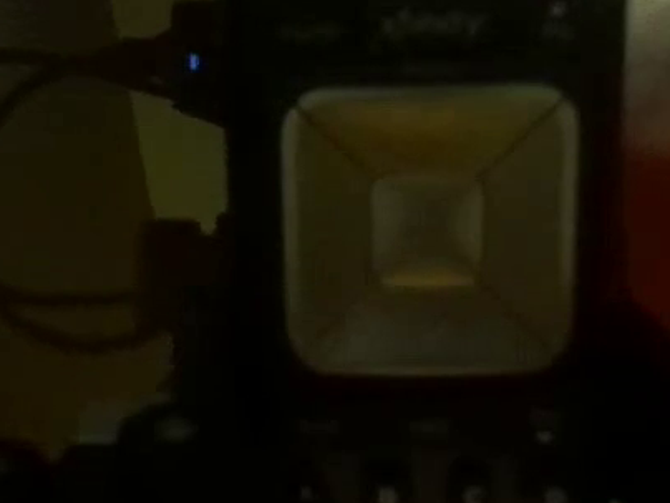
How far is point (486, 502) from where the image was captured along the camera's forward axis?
15.3 centimetres

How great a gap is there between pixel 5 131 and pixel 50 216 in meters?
0.023

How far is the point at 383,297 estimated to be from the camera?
14.6 centimetres

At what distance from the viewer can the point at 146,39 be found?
280 millimetres

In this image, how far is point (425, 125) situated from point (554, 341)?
1.19 inches

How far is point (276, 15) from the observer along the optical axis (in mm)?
137

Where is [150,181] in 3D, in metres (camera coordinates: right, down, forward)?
(-0.044, -0.017, 0.286)

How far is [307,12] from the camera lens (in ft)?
0.451

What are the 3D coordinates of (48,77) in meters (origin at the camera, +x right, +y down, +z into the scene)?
(-0.068, -0.041, 0.281)

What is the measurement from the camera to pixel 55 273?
0.951 feet

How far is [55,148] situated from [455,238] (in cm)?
16.2

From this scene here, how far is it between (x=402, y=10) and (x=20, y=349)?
7.25 inches

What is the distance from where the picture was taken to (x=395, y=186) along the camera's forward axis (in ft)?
0.471

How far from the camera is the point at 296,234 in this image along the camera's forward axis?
0.469ft

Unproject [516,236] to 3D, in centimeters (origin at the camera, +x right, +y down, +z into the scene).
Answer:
(2.1, -0.2, 14.5)

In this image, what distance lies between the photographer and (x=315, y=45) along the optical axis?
13.8 cm
